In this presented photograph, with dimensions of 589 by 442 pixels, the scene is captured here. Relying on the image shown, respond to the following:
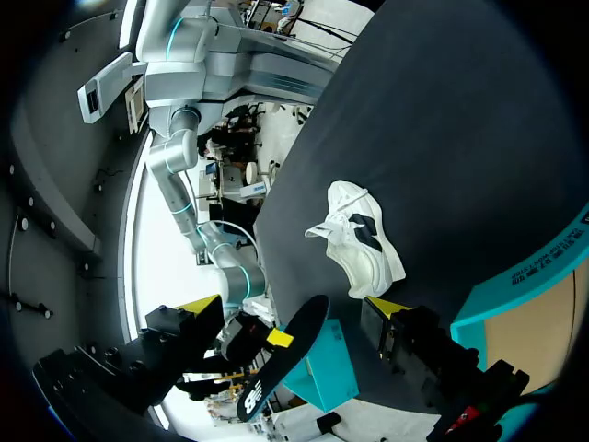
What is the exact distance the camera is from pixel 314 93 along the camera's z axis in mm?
782

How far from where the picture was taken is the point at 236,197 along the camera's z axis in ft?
10.918

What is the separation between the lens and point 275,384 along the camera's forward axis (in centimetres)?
20.8

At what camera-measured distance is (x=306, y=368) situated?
0.743m

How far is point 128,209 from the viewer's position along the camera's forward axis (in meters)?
2.536

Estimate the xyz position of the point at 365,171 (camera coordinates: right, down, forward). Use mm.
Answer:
(175, -129, 429)

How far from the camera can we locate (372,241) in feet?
1.180

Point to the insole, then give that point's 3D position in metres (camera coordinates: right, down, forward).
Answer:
(280, 368), at (-0.018, 0.211, 0.230)

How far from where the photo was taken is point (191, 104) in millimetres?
599

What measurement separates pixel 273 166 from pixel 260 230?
189.5cm

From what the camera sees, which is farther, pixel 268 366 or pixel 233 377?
pixel 233 377

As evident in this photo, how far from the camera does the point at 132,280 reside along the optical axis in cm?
244.6

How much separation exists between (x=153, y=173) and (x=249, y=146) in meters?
3.472

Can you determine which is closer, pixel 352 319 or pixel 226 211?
pixel 352 319

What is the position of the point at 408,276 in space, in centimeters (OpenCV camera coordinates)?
(23.7, 10.5, 33.9)

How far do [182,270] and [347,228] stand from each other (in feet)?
11.049

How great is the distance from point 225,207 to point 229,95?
1.637 metres

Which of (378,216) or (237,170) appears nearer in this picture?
(378,216)
